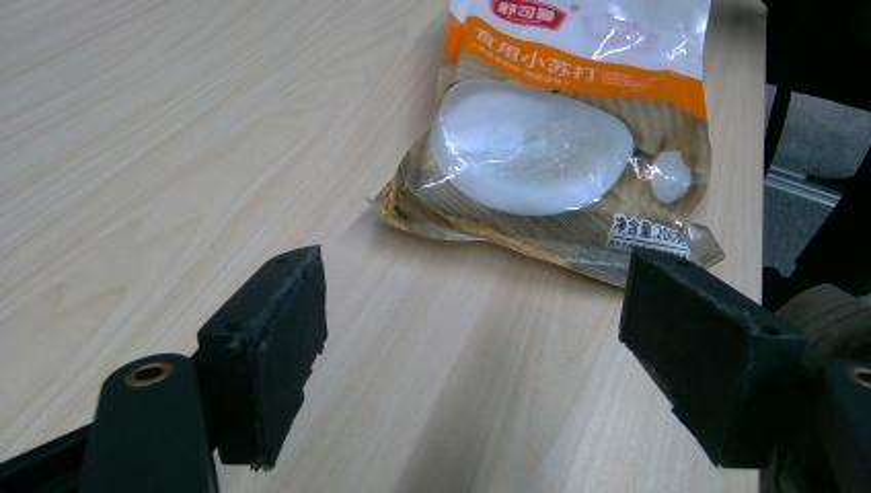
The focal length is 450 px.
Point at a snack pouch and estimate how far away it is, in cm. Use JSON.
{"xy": [555, 169], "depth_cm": 19.1}
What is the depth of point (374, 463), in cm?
14.5
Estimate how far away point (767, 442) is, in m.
0.070
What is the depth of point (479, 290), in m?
0.187
